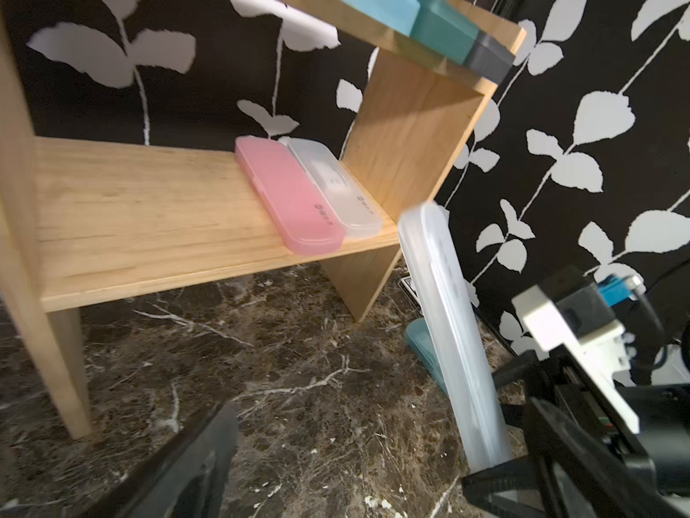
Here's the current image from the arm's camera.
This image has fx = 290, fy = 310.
Q1. What is the remaining forward travel for the fingers to reach the pink case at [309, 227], in cm? No need to be exact. Tell me briefly.
A1. 25 centimeters.

Q2. In which lateral direction, left or right, does the pink case sit relative to the gripper? Tell me briefly.
A2. Looks like left.

